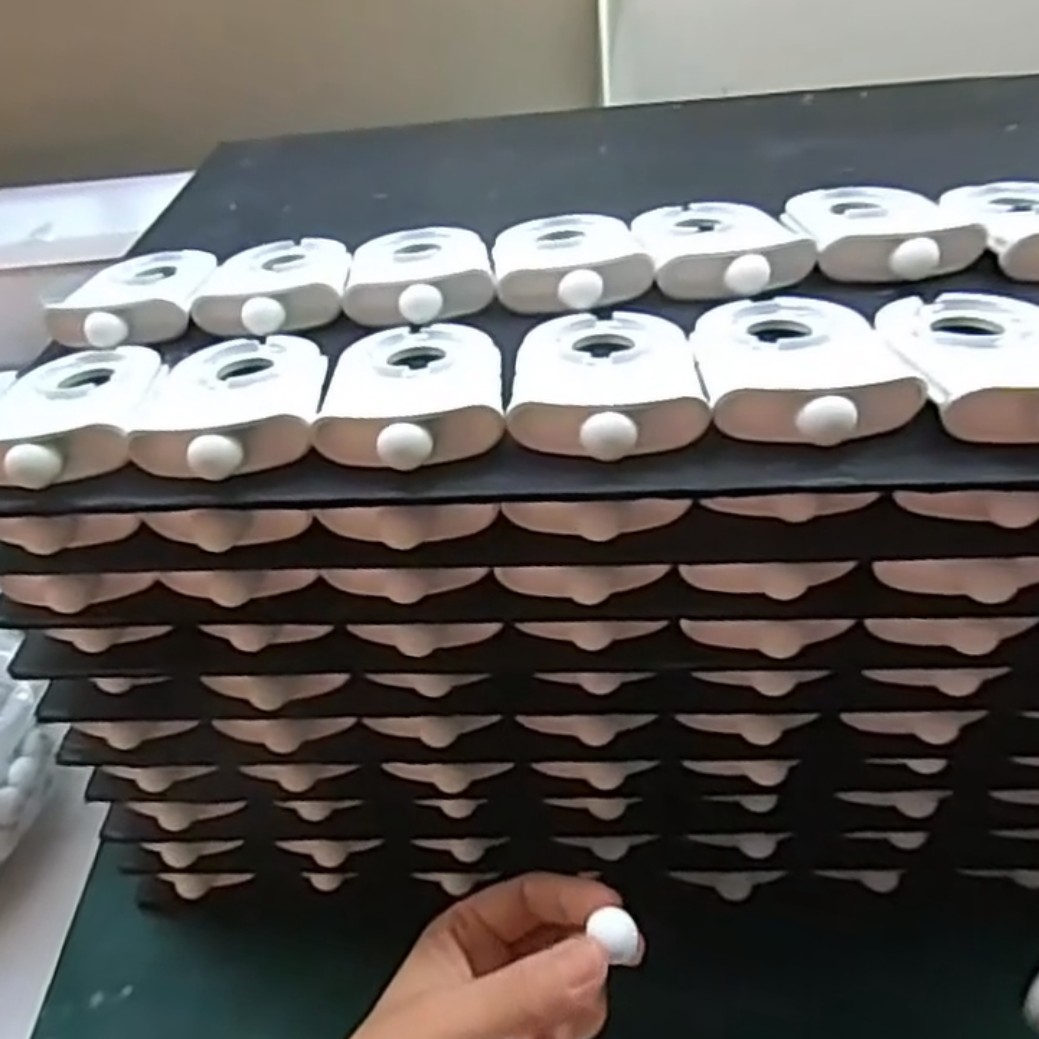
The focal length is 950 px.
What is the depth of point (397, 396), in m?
0.303
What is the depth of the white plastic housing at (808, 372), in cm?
30.0
